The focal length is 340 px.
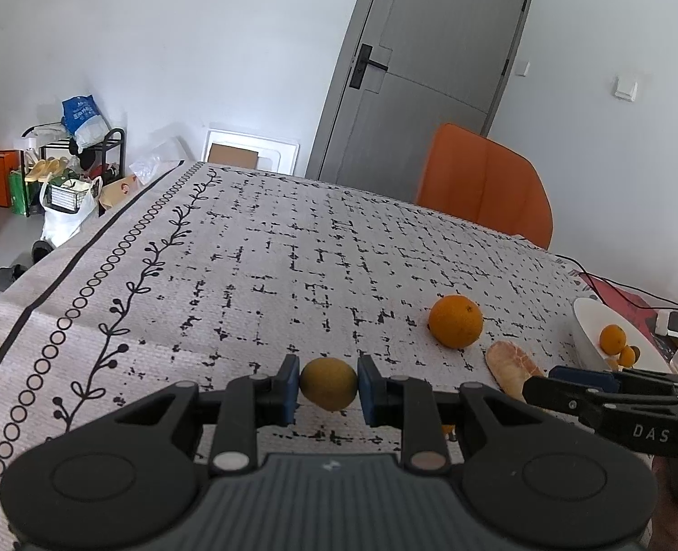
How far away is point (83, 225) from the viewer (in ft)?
3.80

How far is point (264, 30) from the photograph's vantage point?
123.4cm

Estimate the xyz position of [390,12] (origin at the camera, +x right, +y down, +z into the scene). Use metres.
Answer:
(0.256, -1.257, 1.230)

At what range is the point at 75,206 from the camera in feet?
3.61

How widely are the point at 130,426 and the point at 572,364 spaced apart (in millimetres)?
358

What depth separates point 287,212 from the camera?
0.36 metres

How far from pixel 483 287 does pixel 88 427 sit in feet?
1.15

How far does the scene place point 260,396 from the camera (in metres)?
0.10

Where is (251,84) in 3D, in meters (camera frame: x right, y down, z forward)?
(-0.411, -0.915, 1.378)

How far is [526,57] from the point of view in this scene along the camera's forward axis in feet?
4.15

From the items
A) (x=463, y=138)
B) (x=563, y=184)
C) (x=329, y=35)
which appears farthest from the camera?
(x=329, y=35)

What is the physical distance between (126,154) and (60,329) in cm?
176.2

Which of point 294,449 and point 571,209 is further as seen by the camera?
point 571,209

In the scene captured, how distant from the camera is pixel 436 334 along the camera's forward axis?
23.9 centimetres

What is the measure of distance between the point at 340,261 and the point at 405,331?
0.09m

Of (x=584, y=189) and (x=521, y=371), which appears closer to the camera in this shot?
(x=521, y=371)

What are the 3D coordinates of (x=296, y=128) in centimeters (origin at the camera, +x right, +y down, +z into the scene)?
(-20.2, -72.3, 152.8)

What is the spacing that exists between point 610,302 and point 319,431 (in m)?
0.66

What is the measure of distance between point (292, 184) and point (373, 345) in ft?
0.96

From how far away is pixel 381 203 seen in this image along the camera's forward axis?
18.94 inches

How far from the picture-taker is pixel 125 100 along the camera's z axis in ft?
4.24

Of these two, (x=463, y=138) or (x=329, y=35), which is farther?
(x=329, y=35)

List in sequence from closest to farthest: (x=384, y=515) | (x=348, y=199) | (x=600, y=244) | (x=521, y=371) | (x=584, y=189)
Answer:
(x=384, y=515), (x=521, y=371), (x=348, y=199), (x=600, y=244), (x=584, y=189)
